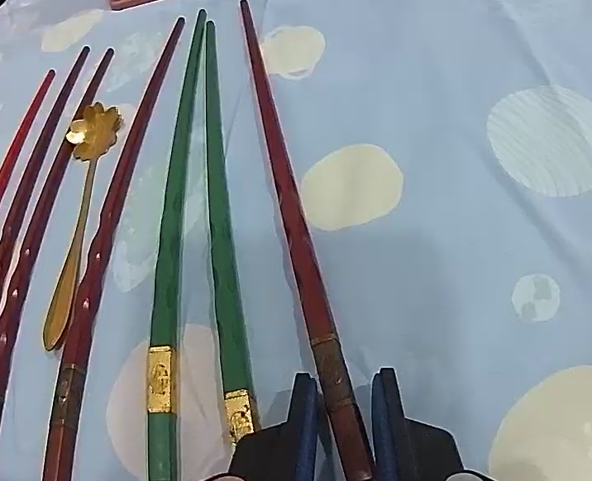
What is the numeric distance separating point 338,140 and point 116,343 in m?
0.100

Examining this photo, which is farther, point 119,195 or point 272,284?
point 119,195

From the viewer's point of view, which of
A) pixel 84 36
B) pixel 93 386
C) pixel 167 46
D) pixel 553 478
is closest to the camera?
pixel 553 478

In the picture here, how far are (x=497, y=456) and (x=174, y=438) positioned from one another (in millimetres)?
83

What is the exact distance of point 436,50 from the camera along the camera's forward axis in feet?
0.627

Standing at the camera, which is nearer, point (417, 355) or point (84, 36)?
point (417, 355)

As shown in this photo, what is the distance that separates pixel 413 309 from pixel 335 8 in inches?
6.42

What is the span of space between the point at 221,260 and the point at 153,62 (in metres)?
0.142

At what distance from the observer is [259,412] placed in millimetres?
128

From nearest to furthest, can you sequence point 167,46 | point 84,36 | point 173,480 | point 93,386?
point 173,480, point 93,386, point 167,46, point 84,36

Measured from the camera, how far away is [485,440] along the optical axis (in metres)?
0.108

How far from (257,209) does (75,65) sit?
0.185 metres

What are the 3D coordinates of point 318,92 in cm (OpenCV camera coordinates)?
(0.8, -5.8, 19.4)

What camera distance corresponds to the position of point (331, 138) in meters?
0.178

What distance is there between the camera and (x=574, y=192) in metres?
0.139

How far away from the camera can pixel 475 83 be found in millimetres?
175

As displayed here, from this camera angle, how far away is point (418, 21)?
205 millimetres

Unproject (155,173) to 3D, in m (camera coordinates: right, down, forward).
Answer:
(-0.055, -0.026, 0.193)

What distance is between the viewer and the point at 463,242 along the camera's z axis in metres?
0.140

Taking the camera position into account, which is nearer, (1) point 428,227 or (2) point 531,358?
(2) point 531,358

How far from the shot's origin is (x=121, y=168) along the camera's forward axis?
0.638ft

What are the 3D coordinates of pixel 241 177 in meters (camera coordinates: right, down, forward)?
(-0.019, -0.022, 0.178)

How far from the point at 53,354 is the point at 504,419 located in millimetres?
140
